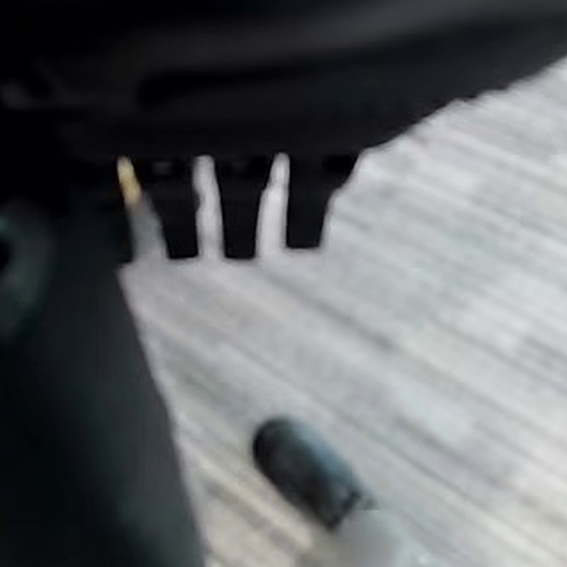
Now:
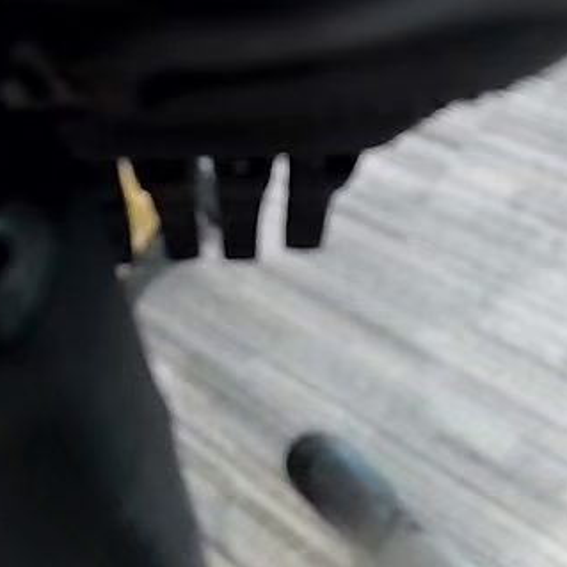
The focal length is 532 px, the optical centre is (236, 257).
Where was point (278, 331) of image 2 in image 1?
[246, 318]
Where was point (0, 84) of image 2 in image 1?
on the gripper
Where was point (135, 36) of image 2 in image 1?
on the gripper
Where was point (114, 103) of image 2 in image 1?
on the gripper
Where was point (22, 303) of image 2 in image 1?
on the gripper
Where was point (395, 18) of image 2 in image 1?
on the gripper
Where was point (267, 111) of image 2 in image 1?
on the gripper
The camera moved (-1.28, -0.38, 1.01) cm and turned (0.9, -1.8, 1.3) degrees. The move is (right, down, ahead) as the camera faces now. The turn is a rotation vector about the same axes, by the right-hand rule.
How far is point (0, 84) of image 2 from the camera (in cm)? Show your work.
Match in image 1: it moves with the camera, so can't triangulate
Depth by eye ~ 5.8 cm
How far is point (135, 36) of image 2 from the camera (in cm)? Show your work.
Match in image 1: it moves with the camera, so can't triangulate
Depth by eye ~ 5.2 cm
